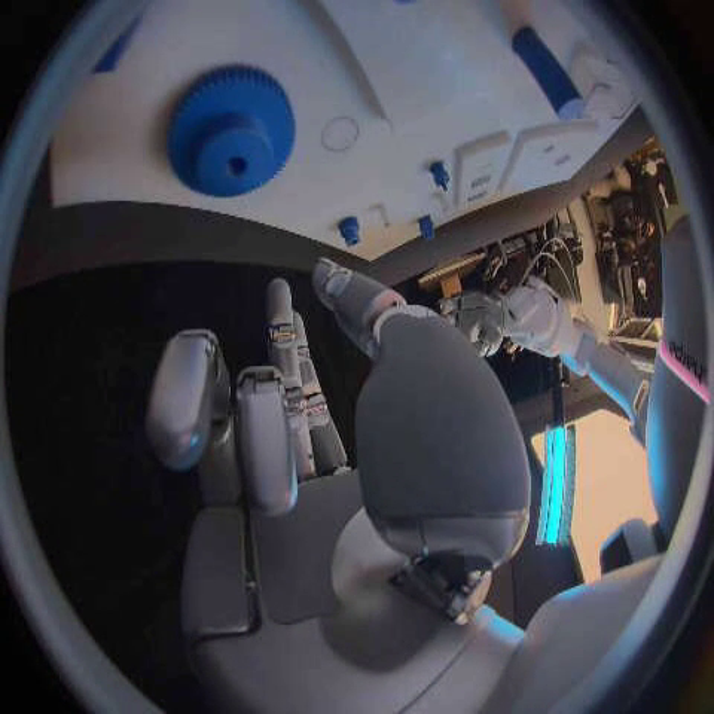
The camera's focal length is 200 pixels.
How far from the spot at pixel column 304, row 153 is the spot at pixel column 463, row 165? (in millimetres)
141 millimetres
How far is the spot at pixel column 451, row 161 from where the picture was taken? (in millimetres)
136 millimetres
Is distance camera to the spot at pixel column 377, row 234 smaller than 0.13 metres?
No
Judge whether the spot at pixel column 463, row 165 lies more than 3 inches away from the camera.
Yes
